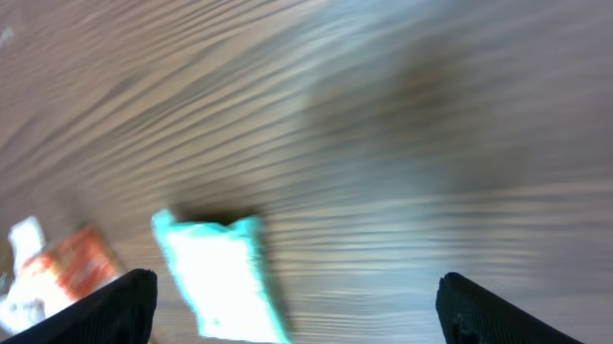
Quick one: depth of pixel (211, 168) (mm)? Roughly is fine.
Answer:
227 millimeters
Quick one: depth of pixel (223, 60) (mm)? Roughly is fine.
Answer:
195 millimeters
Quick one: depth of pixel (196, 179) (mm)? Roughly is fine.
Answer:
235 millimeters
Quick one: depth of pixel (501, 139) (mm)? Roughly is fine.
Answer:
172 millimeters
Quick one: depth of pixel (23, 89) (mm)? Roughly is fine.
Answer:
248 millimeters
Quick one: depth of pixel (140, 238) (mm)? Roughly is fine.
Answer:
274 millimeters
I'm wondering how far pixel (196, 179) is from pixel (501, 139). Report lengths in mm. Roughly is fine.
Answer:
195 millimeters
